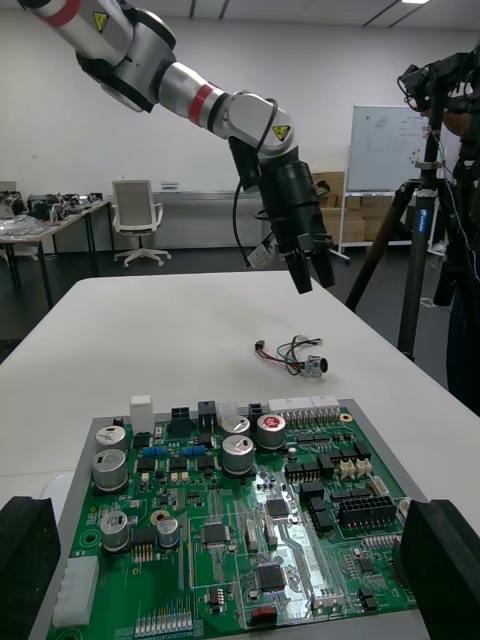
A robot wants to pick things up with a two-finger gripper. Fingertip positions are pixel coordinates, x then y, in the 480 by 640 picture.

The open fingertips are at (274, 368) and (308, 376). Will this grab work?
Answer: No

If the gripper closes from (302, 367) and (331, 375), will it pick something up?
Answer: Yes

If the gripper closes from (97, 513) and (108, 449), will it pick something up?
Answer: No

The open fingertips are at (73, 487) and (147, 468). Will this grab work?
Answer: Yes

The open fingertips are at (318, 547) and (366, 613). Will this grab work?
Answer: No

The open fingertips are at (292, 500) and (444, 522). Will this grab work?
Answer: No

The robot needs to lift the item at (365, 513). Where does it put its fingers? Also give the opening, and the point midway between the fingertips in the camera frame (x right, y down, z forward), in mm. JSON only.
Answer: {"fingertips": [[353, 490], [380, 541]], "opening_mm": 31, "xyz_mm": [66, 97, 195]}

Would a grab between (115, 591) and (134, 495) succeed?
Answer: Yes

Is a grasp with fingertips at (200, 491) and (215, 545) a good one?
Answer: No

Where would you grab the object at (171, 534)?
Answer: [[119, 569], [152, 511]]

